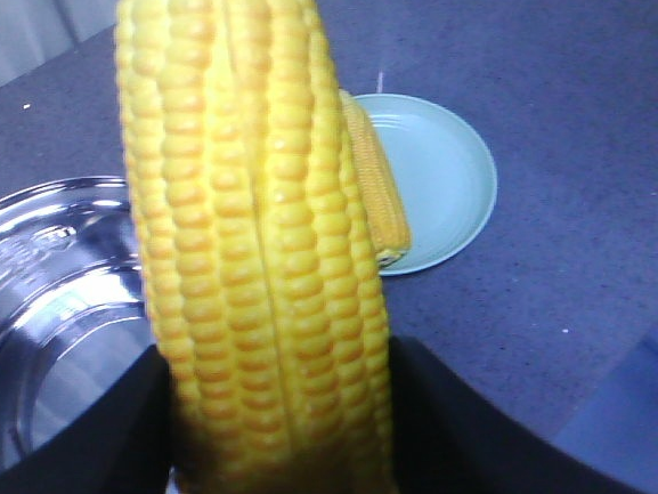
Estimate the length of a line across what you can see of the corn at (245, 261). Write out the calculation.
Physical size ≈ 4.0 cm
Opposite edges: (144, 277), (371, 242)
Size in pixels = √((371 − 144)² + (277 − 242)²) = 230 px
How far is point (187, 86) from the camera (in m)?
0.087
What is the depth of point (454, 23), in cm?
61.2
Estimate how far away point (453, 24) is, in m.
0.612
